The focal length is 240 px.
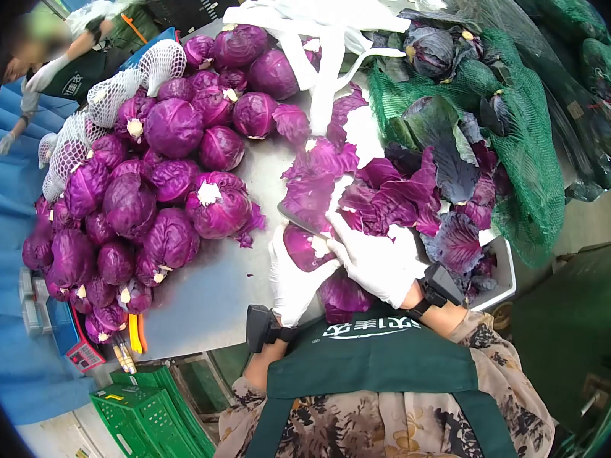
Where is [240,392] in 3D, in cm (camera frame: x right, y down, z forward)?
(-11.0, 26.8, 30.5)

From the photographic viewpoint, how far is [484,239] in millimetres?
399

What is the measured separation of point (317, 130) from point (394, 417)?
49.0cm

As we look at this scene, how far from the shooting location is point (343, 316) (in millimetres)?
372

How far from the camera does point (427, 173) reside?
1.130 ft

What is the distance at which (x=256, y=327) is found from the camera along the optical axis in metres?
0.306

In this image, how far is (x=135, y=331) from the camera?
1.450 ft

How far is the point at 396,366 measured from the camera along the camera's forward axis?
19.9cm

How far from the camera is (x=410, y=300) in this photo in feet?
0.969

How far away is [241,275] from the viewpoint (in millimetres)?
449

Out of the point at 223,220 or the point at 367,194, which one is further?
the point at 367,194

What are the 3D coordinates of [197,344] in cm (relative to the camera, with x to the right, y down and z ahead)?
(-24.3, 25.4, 43.5)

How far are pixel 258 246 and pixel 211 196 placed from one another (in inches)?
5.69

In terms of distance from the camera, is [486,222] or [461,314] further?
[486,222]

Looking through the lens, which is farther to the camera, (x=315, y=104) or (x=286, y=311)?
(x=315, y=104)

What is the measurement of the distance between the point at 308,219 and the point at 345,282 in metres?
0.129

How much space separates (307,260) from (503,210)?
0.449 metres

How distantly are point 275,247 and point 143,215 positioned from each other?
22.8 cm

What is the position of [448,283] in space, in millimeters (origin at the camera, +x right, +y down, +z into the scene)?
(191, 73, 265)

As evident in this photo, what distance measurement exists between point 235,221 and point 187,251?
0.381ft

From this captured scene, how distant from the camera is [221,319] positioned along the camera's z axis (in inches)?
17.22
